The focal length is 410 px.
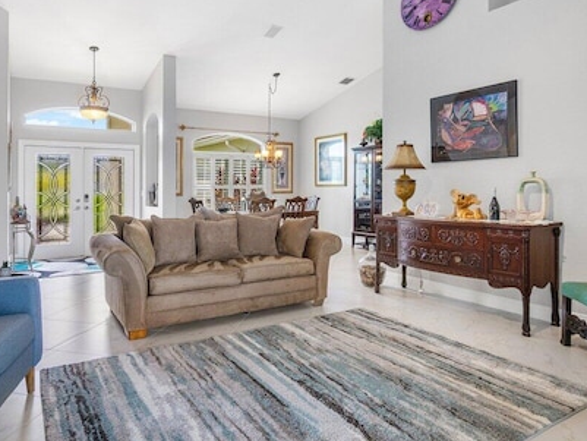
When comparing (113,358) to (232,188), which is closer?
(113,358)

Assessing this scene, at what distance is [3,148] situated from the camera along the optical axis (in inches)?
170

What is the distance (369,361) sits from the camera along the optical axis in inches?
110

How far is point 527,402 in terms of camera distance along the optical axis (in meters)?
2.35

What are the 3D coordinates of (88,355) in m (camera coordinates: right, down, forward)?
(-1.41, 0.92, 2.77)

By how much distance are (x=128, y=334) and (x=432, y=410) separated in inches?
84.7

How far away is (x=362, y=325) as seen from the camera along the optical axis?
3489 millimetres

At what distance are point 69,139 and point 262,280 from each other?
4.85 metres

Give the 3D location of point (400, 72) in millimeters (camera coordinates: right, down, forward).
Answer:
(1208, -1704, 4772)

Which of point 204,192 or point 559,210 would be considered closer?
point 559,210

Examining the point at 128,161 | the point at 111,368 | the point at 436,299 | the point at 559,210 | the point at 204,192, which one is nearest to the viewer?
the point at 111,368

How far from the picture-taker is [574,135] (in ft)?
11.5

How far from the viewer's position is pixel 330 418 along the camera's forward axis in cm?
210

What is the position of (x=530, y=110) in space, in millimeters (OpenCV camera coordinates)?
(2057, -970, 3749)

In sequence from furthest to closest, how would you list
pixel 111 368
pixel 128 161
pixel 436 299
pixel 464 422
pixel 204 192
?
pixel 204 192, pixel 128 161, pixel 436 299, pixel 111 368, pixel 464 422

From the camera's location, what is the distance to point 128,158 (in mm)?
7119

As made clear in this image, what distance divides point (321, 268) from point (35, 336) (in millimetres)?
2462

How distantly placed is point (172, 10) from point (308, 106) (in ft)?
14.1

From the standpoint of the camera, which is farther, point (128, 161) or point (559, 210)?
point (128, 161)

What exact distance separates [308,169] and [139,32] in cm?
490

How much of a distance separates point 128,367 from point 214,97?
610cm

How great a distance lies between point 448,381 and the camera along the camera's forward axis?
255 cm

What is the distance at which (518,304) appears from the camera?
3.98 metres
